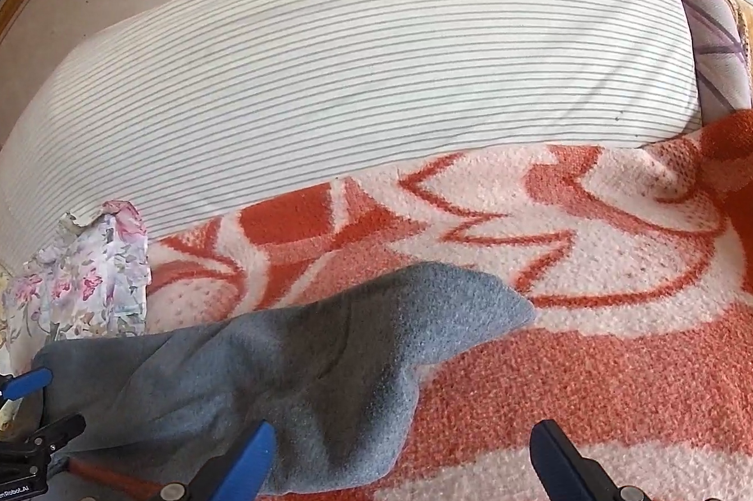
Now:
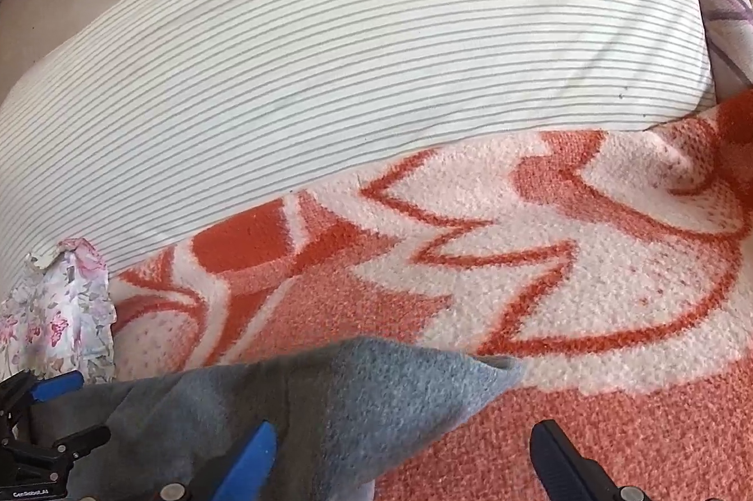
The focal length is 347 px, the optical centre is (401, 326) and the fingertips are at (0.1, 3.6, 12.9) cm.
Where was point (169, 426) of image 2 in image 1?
[214, 363]
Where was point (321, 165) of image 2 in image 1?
[362, 159]
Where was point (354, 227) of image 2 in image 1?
[389, 213]
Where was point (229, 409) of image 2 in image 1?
[284, 341]
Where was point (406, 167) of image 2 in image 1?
[439, 165]
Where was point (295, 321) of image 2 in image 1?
[339, 283]
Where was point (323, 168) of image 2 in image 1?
[364, 161]
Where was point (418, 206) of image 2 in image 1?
[446, 199]
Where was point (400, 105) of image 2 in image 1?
[433, 115]
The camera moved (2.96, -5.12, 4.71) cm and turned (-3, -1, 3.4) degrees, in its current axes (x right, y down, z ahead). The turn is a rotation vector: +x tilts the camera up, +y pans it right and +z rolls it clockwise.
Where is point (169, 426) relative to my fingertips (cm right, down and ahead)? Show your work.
Match in image 1: (214, 363)
Lens distortion: too large to triangulate
Depth ~ 21.3 cm
Right of the camera ~ -17.8 cm
Down from the camera ~ 7.6 cm
Offset = (right, down, depth) - fingertips = (-17.8, 7.6, 21.3) - (0.1, 3.6, 12.9) = (-17.9, 4.0, 8.4) cm
Between the fingers? no
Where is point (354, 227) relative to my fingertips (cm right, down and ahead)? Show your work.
Match in image 1: (389, 213)
Lens distortion: small
Corrected for the turn = (389, 213) rotated by (3, 1, -3.4) degrees = (388, 193)
Parallax in x = 388 - 354 = 34 px
Pixels from centre = 388 - 401 = -13 px
Depth = (focal length * move right - pixels from centre * move ahead) / parallax = (347 * 2.96 - (-13) * 4.71) / 34 = (1027.12 - (-61.23)) / 34 = 1088.35 / 34 = 32.0 cm
Right of the camera ~ -4.6 cm
Down from the camera ~ -9.5 cm
Offset = (right, down, depth) - fingertips = (-4.6, -9.5, 32.0) - (0.1, 3.6, 12.9) = (-4.7, -13.1, 19.1) cm
Between the fingers? no
